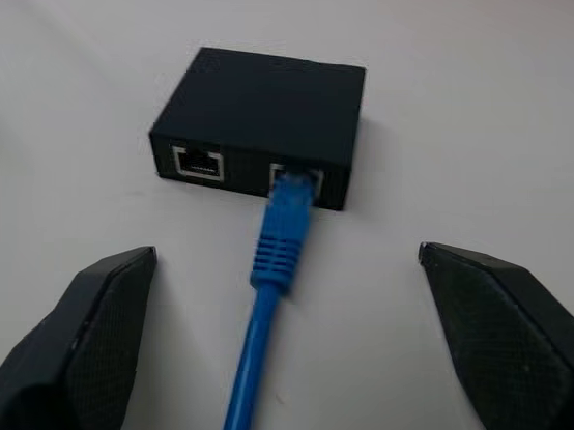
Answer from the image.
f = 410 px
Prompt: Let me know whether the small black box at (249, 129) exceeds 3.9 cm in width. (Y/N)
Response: Y

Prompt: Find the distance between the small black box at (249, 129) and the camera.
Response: 0.114 m

